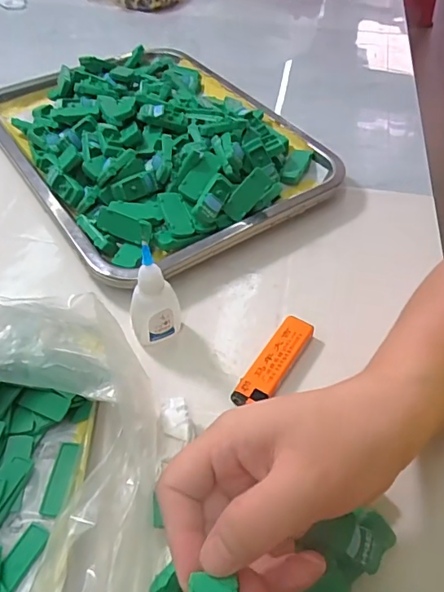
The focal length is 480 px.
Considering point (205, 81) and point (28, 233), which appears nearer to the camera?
point (28, 233)

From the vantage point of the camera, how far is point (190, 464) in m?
0.212

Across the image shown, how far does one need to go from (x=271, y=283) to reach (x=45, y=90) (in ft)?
1.207

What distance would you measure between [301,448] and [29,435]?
18.5 cm

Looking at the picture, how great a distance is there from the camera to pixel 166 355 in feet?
1.164

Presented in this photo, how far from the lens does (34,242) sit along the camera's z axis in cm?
43.0

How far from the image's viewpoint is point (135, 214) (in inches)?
15.89

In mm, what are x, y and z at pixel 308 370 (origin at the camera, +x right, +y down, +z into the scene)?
(61, 52, 343)

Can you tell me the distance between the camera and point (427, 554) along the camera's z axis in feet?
0.885

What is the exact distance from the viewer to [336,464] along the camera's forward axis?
19.5 centimetres

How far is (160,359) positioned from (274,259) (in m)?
0.134

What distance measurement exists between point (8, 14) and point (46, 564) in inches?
33.56

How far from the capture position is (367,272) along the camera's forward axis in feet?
1.392

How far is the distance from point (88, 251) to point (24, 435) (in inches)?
5.74

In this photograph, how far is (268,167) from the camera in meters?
0.444

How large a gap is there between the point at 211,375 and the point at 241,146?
0.217m

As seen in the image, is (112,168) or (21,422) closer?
(21,422)

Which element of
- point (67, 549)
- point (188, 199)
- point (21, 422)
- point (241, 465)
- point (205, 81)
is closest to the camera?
point (241, 465)

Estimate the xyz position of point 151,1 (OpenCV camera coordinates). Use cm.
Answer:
(-11.3, -47.2, 76.1)

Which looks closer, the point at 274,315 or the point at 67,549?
the point at 67,549

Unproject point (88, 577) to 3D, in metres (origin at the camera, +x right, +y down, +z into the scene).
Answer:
(-0.064, 0.135, 0.239)

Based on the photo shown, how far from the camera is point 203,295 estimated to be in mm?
391

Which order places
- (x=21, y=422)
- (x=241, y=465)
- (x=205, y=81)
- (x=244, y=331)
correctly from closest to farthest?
1. (x=241, y=465)
2. (x=21, y=422)
3. (x=244, y=331)
4. (x=205, y=81)
